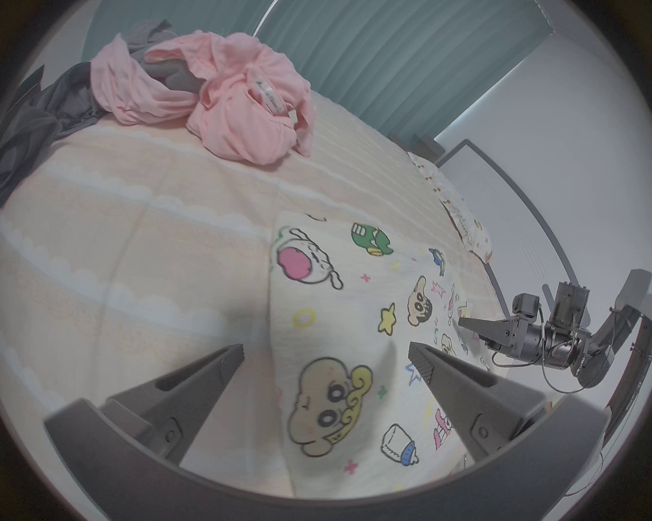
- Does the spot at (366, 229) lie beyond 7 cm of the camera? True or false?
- true
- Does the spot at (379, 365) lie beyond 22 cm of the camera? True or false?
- false
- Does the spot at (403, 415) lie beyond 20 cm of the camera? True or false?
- false
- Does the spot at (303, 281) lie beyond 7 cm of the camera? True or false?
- true
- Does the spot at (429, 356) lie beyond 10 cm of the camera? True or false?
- false
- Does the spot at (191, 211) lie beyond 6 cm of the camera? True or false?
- true
